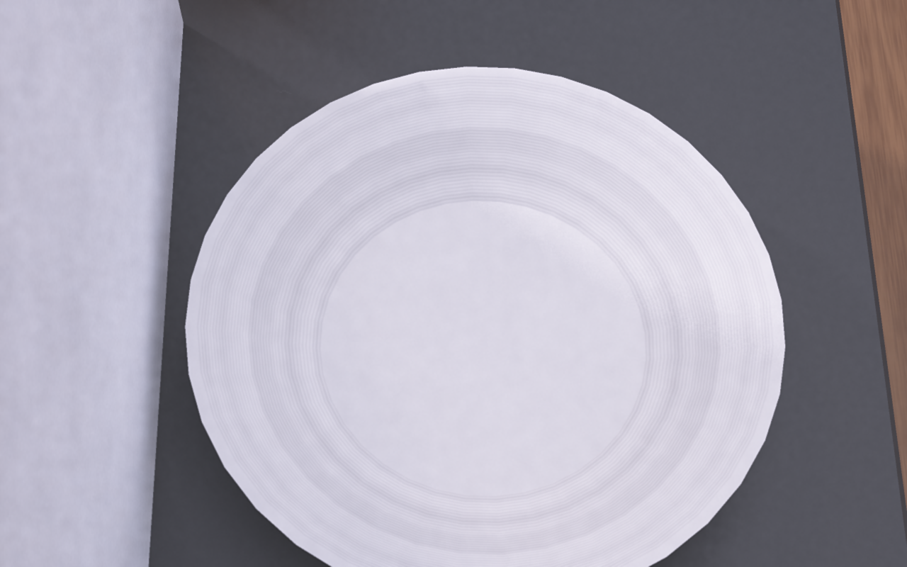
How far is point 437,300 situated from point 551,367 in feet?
0.13

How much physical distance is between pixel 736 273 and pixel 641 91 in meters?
0.08

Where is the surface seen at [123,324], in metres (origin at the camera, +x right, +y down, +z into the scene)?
(-0.082, 0.010, 0.373)

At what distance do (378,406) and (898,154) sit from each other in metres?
0.87

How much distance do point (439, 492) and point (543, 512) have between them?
0.03m

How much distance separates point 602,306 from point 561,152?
1.93 inches

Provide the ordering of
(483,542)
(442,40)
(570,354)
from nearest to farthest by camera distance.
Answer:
(483,542), (570,354), (442,40)

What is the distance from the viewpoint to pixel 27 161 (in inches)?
11.03

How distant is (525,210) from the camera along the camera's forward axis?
1.479ft

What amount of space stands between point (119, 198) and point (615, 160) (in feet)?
0.50

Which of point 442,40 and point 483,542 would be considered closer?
point 483,542

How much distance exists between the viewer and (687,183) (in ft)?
1.44

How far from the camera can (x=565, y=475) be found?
413mm

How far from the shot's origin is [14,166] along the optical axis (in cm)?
27.1

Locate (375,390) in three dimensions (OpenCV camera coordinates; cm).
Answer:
(-2.2, 3.0, 42.3)

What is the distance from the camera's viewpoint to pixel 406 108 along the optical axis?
1.473 feet

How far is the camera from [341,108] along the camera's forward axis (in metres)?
0.44

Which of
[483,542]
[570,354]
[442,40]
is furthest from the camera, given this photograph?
[442,40]

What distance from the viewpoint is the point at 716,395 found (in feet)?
1.35

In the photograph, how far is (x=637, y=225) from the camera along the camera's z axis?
1.454ft

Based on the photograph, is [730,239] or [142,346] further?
[730,239]

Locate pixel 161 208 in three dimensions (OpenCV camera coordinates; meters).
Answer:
(-0.084, -0.022, 0.435)
